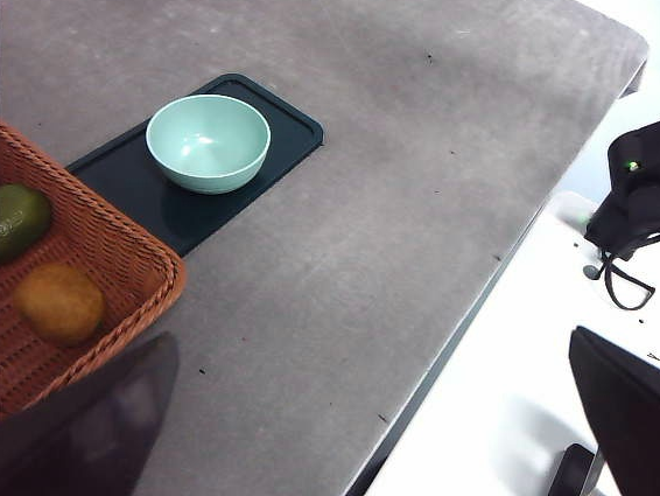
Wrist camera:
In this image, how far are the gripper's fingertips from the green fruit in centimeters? 44.8
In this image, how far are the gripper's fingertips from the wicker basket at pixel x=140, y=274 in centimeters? 39.2
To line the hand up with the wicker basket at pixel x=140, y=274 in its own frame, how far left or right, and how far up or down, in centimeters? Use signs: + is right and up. (-20.4, -13.6)
